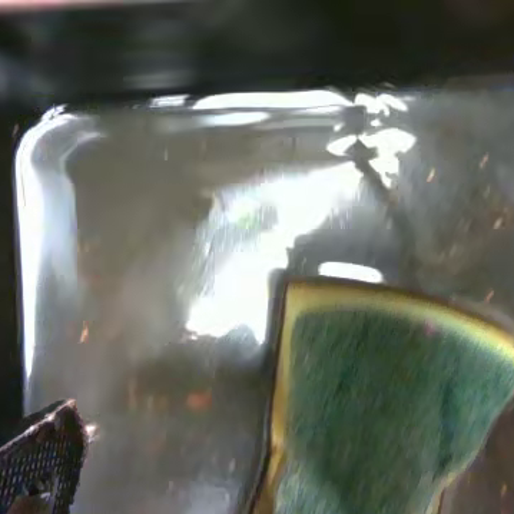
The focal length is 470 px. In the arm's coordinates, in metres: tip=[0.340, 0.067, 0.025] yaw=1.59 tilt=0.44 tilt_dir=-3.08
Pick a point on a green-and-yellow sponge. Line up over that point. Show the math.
Green-and-yellow sponge: pixel (400, 394)
Where the gripper would land: (303, 400)
Offset right in the image ≈ 0.023 m
Offset up in the image ≈ 0.003 m
Image right, in the arm's axes = (cos(yaw), sin(yaw)) = (cos(1.59), sin(1.59)) = (-0.019, 1.000)
Image up, in the arm's axes = (-sin(yaw), cos(yaw)) = (-1.000, -0.019)
Move = offset right × image right + offset up × image up = 0.023 × (-0.019, 1.000) + 0.003 × (-1.000, -0.019) = (-0.003, 0.023) m
Goal = tip + move = (0.340, 0.067) + (-0.003, 0.023) = (0.337, 0.090) m
Length of the move = √((-0.003)² + 0.023²) = 0.023 m
Lined up before moving (within 0.02 m)? 0.023 ≥ 0.02, so no
